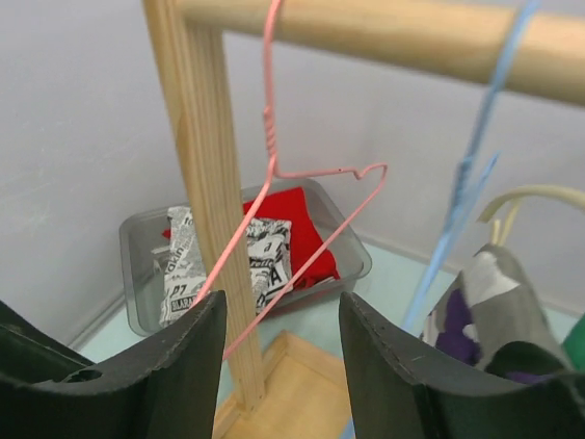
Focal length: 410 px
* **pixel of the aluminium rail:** No aluminium rail in this image.
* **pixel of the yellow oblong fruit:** Not visible.
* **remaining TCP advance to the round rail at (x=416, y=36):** 3.5 in.
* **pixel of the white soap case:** Not in this picture.
